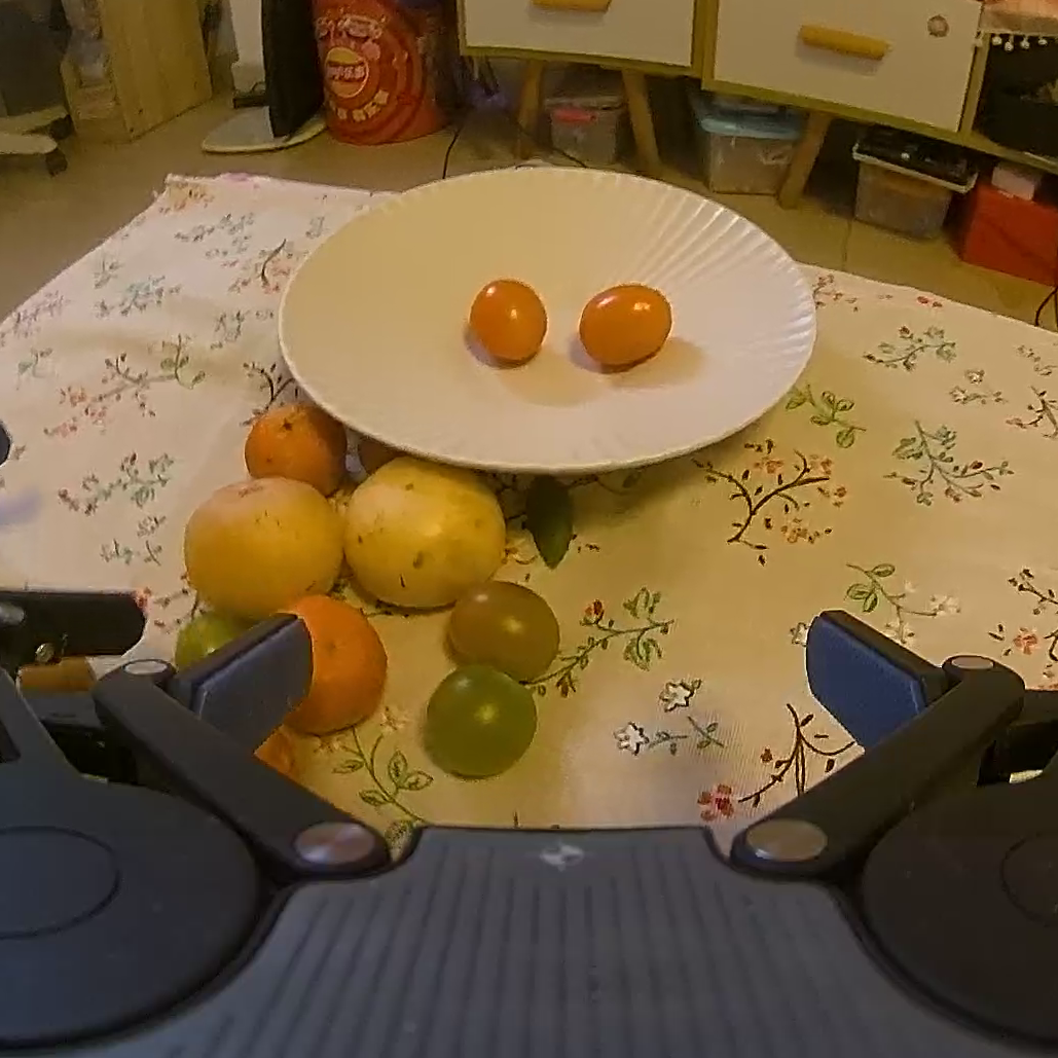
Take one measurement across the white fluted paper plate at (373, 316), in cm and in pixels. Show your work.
True size ≈ 20.3 cm
Opposite edges: (281, 305), (814, 336)
Apparent size = √((814 - 281)² + (336 - 305)²) = 534 px
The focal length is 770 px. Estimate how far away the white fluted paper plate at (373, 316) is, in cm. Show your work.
Distance from the camera = focal length × true size / apparent size = 770 × 20.3 / 534 = 29.3 cm
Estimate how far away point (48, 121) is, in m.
1.47
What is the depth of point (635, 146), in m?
1.19
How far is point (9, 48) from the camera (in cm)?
141.5
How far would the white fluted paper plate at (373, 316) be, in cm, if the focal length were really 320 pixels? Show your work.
Distance from the camera = focal length × true size / apparent size = 320 × 20.3 / 534 = 12.2 cm
